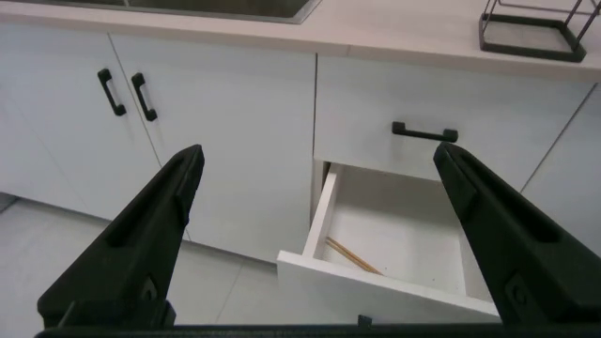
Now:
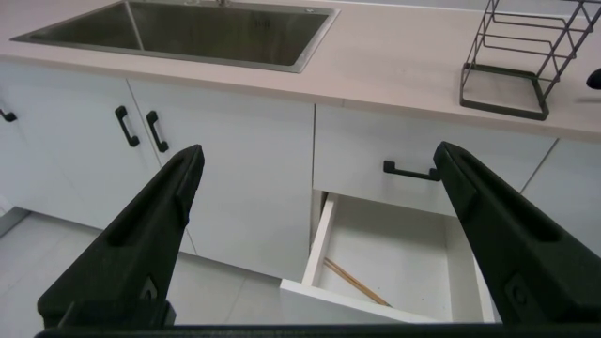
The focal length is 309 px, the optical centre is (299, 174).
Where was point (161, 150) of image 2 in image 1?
[150, 119]
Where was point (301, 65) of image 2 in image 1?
[302, 17]
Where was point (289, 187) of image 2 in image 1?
[288, 157]
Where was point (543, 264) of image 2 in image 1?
on the gripper
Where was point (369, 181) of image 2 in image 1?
[376, 147]
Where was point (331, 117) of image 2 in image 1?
[335, 71]
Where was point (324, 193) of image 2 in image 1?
[326, 164]
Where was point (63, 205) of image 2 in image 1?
[49, 187]
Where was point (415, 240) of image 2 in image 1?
[424, 219]
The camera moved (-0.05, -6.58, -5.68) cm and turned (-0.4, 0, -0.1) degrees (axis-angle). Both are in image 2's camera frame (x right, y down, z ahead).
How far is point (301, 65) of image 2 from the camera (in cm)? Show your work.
Match in image 1: (302, 17)
Lens distortion: small
With the camera's turn undone = (302, 17) rotated by (0.4, 0, 0.1) degrees = (302, 14)
Disparity in y = 14 − 65 = -51 px
Pixels from centre = 14 − 174 = -160 px
Depth = (focal length × move down − pixels from centre × move ahead) ÷ disparity = (309 × (-6.58) − (-160) × (-5.68)) ÷ (-51) = (-2033.22 − 908.8) ÷ (-51) = -2942.02 ÷ (-51) = 57.7 cm
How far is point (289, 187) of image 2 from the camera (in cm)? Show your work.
Match in image 1: (288, 157)
Lens distortion: small
With the camera's turn undone = (288, 157) rotated by (0.4, 0, 0.1) degrees = (288, 155)
Disparity in y = 155 − 187 = -32 px
Pixels from centre = 155 − 174 = -19 px
Depth = (focal length × move down − pixels from centre × move ahead) ÷ disparity = (309 × (-6.58) − (-19) × (-5.68)) ÷ (-32) = (-2033.22 − 107.92) ÷ (-32) = -2141.14 ÷ (-32) = 66.9 cm
